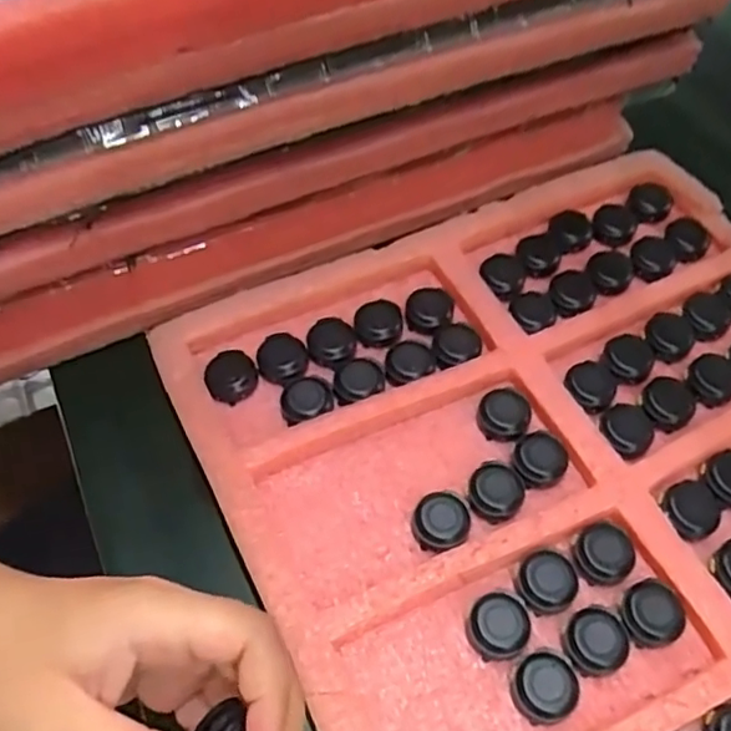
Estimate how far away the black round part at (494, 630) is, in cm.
32.9
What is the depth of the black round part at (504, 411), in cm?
38.9
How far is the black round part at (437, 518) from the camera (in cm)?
35.6
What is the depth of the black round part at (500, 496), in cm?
36.5
